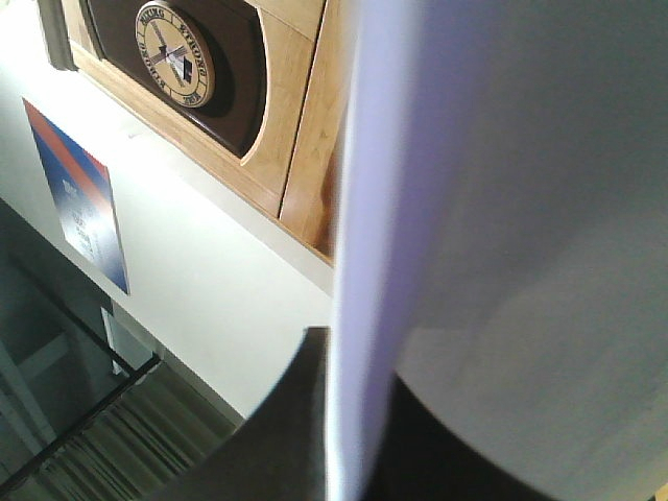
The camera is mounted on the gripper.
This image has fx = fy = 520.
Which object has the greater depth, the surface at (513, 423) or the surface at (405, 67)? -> the surface at (513, 423)
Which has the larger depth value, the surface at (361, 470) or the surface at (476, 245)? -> the surface at (476, 245)
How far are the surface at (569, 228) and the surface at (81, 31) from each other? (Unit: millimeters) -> 1088 mm
